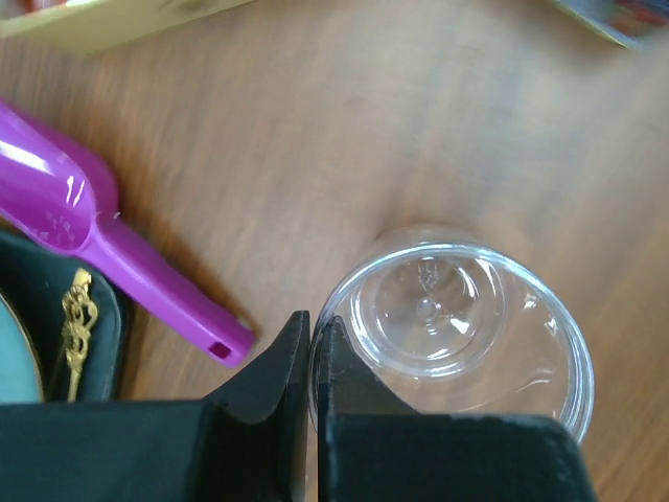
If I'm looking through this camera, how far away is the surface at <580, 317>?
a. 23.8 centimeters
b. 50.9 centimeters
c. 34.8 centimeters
a
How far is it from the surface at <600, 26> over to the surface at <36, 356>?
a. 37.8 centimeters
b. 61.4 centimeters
a
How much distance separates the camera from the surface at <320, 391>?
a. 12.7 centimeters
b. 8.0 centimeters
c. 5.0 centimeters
b
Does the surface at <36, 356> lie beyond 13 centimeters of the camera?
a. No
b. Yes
b
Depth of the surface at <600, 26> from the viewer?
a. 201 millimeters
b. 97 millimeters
a
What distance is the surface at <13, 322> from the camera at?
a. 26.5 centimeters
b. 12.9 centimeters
a
